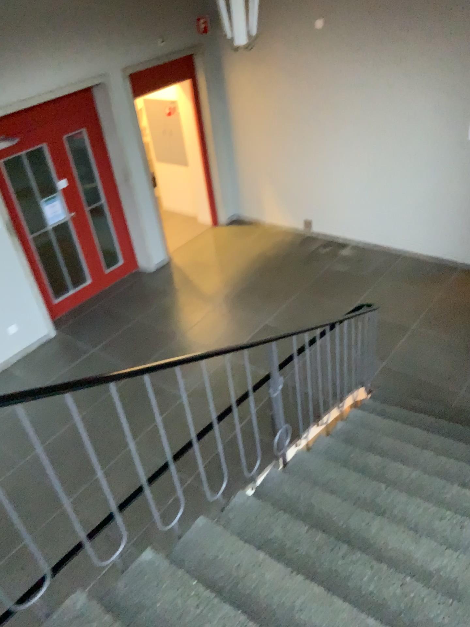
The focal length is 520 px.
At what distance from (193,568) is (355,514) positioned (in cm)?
92

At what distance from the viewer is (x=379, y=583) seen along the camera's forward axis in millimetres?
2164

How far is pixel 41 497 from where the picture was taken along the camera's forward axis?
3.88 m

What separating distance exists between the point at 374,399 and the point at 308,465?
4.96 ft

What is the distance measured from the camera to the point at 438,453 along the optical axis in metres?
3.48

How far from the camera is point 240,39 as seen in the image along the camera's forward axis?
4.18 metres

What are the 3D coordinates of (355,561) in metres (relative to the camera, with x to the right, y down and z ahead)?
(0.52, 1.10, 2.27)

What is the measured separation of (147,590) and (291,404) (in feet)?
8.33

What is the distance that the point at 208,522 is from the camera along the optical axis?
2391 millimetres

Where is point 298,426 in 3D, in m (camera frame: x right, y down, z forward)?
(0.50, 0.91, 4.02)

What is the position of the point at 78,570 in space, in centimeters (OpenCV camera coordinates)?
(-85, 145, 288)

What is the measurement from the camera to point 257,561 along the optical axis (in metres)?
2.12

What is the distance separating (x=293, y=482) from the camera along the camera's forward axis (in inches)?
114

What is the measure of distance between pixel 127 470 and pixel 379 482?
6.78ft

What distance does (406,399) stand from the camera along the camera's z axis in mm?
4434

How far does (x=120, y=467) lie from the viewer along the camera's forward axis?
4164mm
